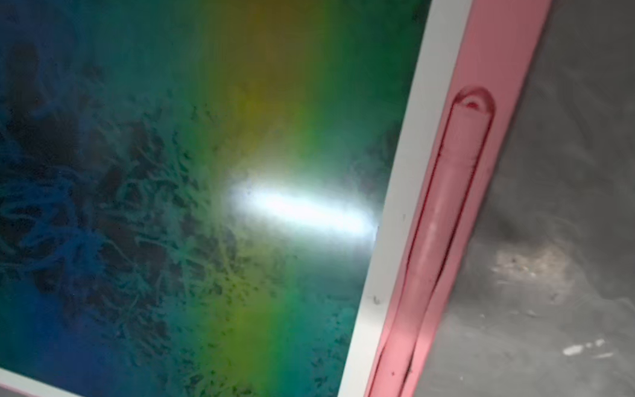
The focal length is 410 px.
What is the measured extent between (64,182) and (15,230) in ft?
0.101

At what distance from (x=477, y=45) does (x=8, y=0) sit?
0.123 meters

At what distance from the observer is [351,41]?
0.333ft

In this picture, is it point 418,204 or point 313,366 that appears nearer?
point 418,204

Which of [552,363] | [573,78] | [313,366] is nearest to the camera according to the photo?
[573,78]

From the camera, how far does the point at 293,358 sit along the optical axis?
13.7cm

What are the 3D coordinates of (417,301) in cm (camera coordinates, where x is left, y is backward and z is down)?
(-3.1, -11.7, 2.9)

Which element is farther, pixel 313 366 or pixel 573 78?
pixel 313 366

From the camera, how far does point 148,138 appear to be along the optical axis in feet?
0.414

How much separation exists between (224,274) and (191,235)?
1.5 cm

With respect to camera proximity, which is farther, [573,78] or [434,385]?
[434,385]

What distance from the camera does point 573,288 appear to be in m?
0.105

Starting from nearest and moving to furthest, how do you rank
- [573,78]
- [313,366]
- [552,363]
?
[573,78] < [552,363] < [313,366]

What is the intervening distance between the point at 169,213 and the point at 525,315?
11.2cm

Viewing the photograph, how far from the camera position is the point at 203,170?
12.4 centimetres

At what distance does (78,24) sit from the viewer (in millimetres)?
121

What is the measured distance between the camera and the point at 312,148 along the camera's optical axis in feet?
0.369

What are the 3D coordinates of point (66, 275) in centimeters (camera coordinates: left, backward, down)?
(8.7, -15.3, 2.6)

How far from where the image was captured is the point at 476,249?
0.109m

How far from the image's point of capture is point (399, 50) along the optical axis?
0.099m

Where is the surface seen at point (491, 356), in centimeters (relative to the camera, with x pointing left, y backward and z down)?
(-5.5, -11.8, 4.6)

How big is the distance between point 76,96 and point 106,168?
0.064 ft

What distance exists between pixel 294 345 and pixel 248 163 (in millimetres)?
59
